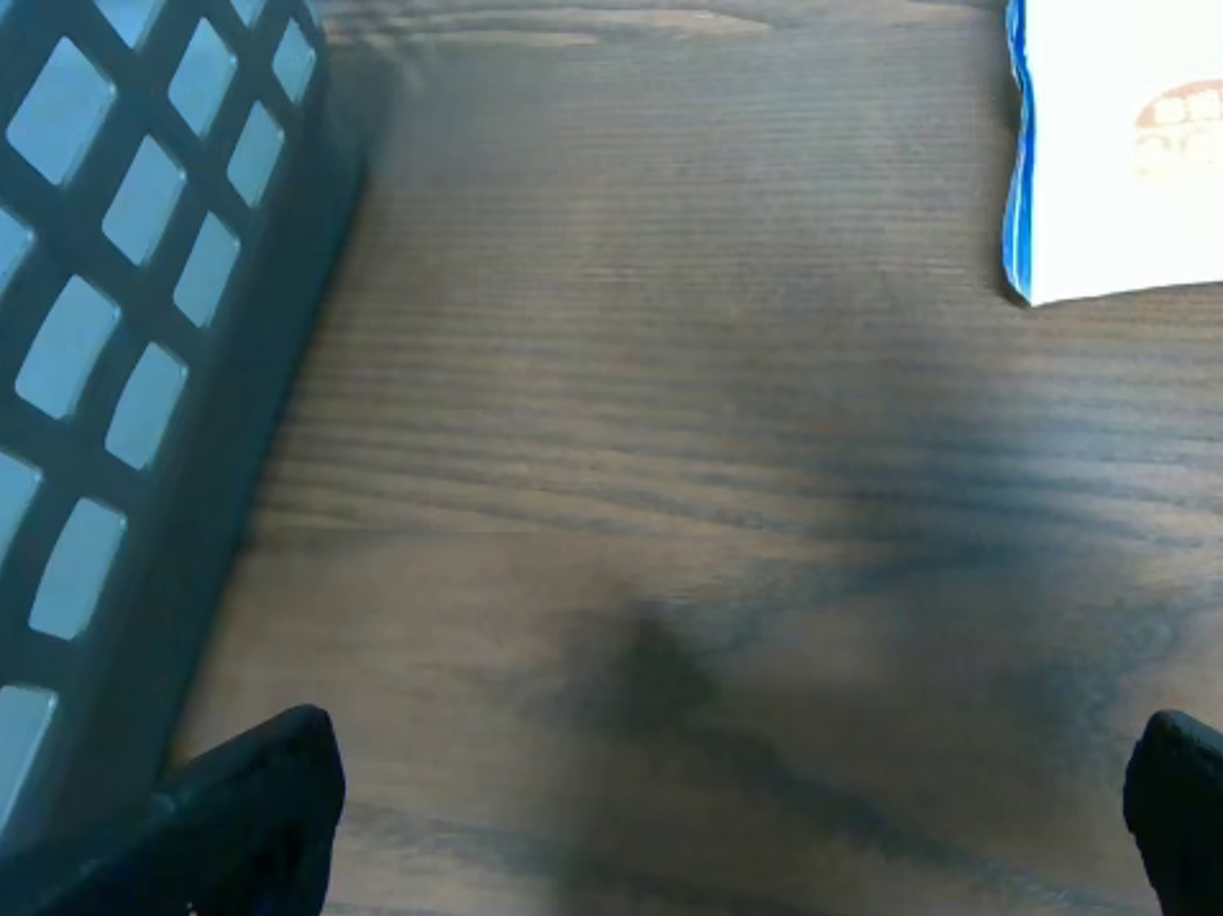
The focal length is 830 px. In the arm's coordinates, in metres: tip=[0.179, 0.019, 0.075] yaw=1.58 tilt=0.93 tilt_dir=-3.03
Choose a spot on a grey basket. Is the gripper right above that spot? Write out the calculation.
Grey basket: pixel (134, 170)
Spot straight below the gripper: (776, 811)
Error right in the image ≈ -0.118 m
Error up in the image ≈ 0.111 m
Image right, in the arm's axes = (cos(yaw), sin(yaw)) = (cos(1.58), sin(1.58)) = (-0.009, 1.000)
Image up, in the arm's axes = (-sin(yaw), cos(yaw)) = (-1.000, -0.009)
Move = error right × image right + error up × image up = -0.118 × (-0.009, 1.000) + 0.111 × (-1.000, -0.009) = (-0.110, -0.119) m
New position = tip + move = (0.179, 0.019) + (-0.110, -0.119) = (0.069, -0.100) m
Length of the move = √((-0.110)² + (-0.119)²) = 0.162 m
Lined up (within 0.02 m)? 0.162 ≥ 0.02, so no
